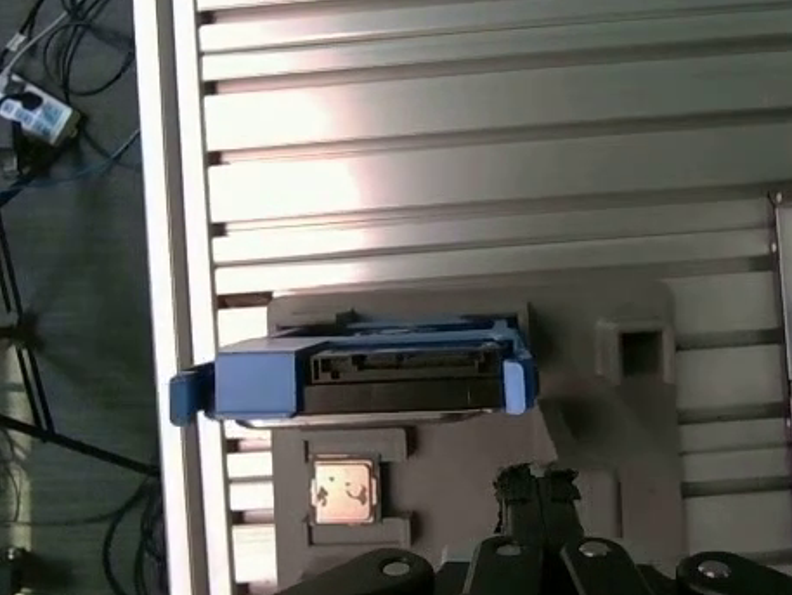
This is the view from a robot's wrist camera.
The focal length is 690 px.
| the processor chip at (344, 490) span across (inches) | 1.3 |
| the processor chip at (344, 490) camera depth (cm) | 35.5 |
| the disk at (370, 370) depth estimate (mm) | 220 |
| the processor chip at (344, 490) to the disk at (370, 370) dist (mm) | 163 |
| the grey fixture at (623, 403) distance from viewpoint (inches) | 14.4 |
